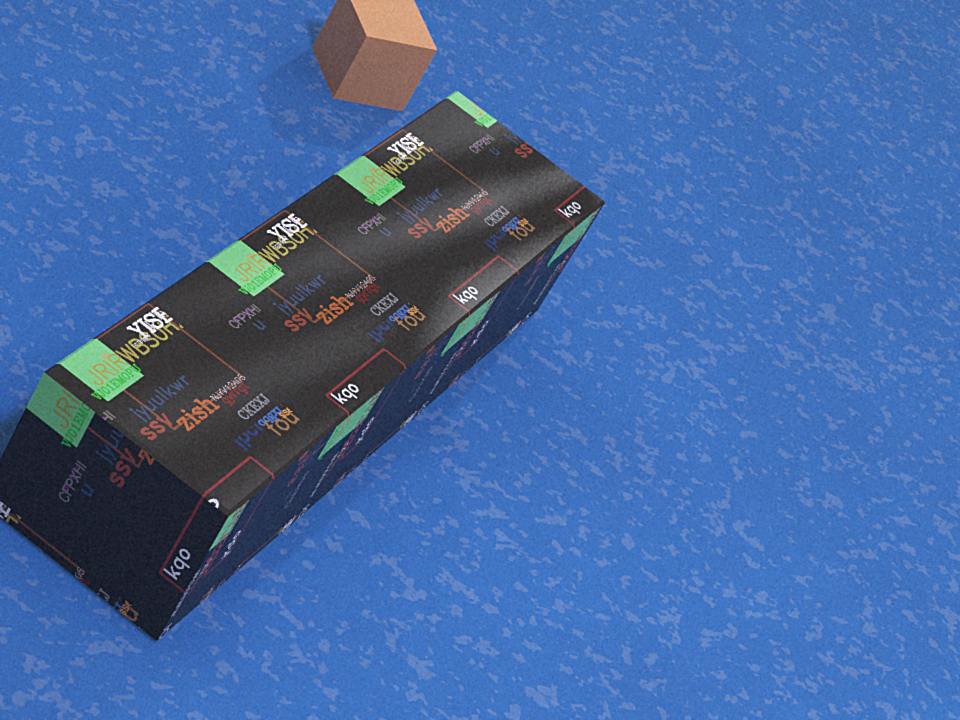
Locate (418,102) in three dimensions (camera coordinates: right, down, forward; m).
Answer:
(-0.018, -0.074, 0.835)

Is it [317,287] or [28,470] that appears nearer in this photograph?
[28,470]

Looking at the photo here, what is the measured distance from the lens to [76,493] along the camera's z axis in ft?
2.023

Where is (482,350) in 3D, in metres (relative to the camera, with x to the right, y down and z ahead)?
(0.001, -0.002, 0.746)

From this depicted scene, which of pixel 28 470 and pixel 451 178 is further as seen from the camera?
pixel 451 178

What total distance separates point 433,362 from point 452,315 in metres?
0.013

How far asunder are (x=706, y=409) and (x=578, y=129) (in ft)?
0.389

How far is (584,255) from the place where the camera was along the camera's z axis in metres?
0.815

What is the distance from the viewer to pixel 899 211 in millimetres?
919

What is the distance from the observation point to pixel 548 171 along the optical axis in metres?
0.758

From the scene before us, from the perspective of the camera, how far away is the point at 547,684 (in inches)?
26.46

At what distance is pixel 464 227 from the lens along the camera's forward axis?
720mm

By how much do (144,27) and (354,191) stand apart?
12.0 centimetres

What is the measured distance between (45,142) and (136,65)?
5.4 centimetres

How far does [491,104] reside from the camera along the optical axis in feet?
2.799

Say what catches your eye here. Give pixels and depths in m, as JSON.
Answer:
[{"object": "cube", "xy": [374, 51], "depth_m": 0.808}]

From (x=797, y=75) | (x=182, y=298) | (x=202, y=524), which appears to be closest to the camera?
(x=202, y=524)

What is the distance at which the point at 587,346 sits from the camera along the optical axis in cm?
78.3
